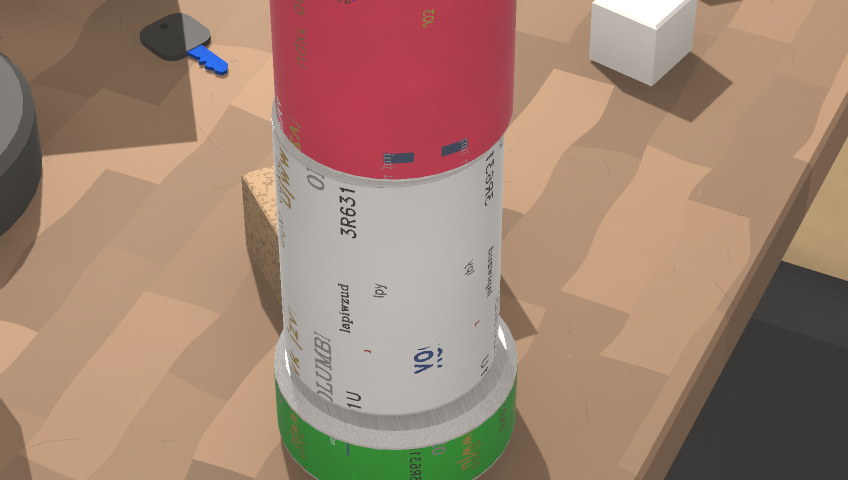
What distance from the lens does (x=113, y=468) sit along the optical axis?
796 millimetres

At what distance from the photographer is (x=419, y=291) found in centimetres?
72.4

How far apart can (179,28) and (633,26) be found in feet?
0.644

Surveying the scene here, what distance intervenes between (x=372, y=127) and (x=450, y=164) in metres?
0.029

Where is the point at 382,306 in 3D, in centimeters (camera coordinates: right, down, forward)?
(-1.3, 2.1, 72.7)

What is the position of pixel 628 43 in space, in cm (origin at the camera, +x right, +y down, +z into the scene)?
(8.5, -8.2, 94.8)

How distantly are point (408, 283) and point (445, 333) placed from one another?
29 mm

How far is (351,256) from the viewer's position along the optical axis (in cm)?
71.5

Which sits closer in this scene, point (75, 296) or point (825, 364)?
point (75, 296)

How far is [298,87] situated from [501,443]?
17.7 centimetres

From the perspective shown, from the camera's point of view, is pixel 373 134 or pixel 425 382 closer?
pixel 373 134

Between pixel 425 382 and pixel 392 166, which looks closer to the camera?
pixel 392 166

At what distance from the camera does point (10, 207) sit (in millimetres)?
879

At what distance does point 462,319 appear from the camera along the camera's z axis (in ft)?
2.438

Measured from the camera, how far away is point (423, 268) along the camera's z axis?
2.356 ft

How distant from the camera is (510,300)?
2.819 ft

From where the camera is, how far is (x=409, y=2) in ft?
2.091

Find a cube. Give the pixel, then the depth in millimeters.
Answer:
(641, 36), 941 millimeters
